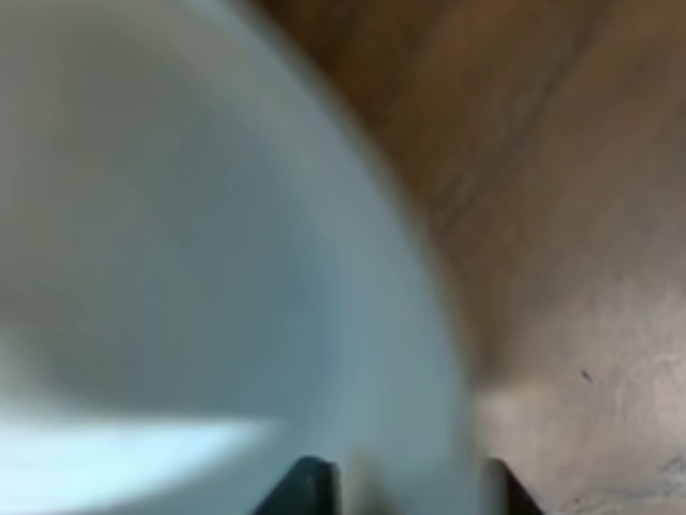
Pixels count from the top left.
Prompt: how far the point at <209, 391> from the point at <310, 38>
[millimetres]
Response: 50 mm.

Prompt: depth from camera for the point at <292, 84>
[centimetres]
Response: 9.5 cm.

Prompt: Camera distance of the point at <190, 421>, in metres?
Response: 0.108 m.

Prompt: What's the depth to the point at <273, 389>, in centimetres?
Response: 10.5 cm.

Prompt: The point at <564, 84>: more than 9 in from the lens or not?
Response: No.

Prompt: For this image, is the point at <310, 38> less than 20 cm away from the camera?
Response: Yes.

